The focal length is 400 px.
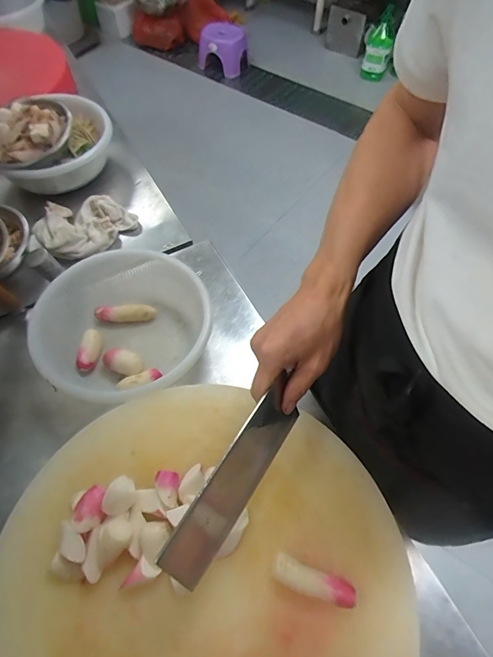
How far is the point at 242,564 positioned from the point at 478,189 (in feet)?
1.298

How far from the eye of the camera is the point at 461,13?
26.4 cm

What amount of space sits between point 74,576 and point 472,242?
471 millimetres

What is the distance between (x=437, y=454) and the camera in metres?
0.371

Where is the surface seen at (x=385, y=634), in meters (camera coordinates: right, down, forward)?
(0.133, 0.294, 0.382)

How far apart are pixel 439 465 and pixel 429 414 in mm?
69

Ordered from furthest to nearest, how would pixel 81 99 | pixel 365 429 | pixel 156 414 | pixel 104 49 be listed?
pixel 104 49, pixel 81 99, pixel 156 414, pixel 365 429

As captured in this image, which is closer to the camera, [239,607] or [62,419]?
[239,607]

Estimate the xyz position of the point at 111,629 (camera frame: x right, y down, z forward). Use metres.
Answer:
(-0.132, 0.292, 0.386)

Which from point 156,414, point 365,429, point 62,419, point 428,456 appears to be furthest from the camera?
point 62,419

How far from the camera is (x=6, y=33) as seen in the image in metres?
0.950

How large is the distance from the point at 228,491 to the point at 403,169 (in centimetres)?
37.2

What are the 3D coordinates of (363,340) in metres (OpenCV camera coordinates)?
(0.121, 0.013, 0.413)

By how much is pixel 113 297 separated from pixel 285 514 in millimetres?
419

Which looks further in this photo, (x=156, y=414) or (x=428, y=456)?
(x=156, y=414)

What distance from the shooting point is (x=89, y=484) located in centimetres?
45.1

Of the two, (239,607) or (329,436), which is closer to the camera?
(239,607)

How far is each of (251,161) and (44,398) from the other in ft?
6.060

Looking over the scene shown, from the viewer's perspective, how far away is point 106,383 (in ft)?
1.956

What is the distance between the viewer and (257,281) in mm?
1787

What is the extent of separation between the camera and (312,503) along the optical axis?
0.443 m

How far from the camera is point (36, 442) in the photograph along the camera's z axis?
553 millimetres

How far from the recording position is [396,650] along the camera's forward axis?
37.5cm
